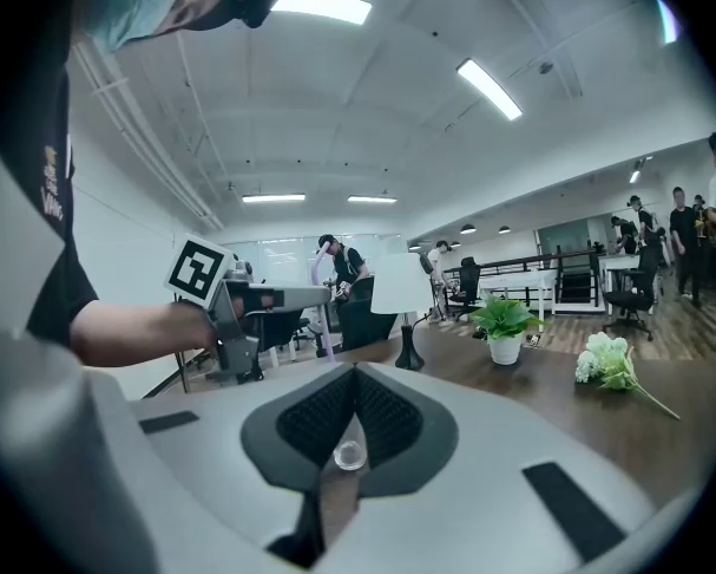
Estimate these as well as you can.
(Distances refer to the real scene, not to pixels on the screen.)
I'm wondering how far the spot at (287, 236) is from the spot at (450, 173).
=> The distance from the spot at (450, 173) to the spot at (287, 236) is 4.32m.
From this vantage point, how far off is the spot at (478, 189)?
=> Along the camera's viewing axis, the spot at (478, 189) is 3.02m out.
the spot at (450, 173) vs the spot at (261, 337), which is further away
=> Depth comparison of the spot at (450, 173) and the spot at (261, 337): the farther is the spot at (450, 173).
